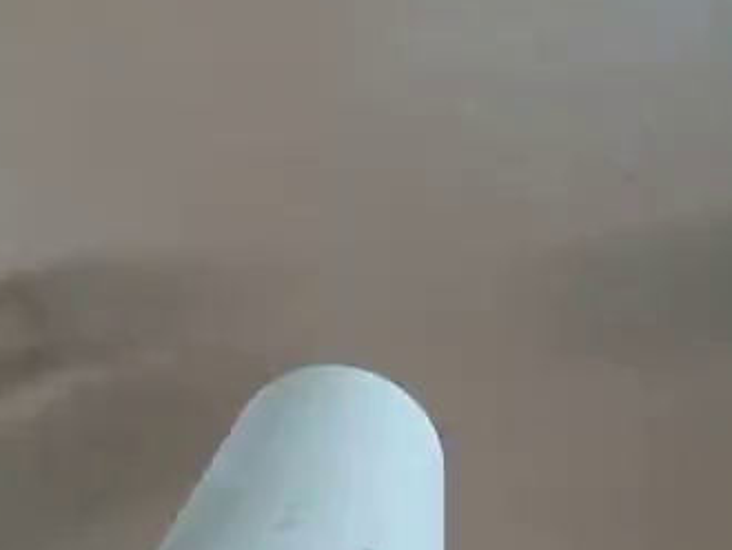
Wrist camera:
**Where along the depth axis is point (100, 58), counting from the camera?**
16.2 inches

**In terms of distance from the camera, does the white lid at (320, 511) exceed point (557, 158)?**
nope

**Depth of point (300, 72) from the viewer?**
16.4 inches

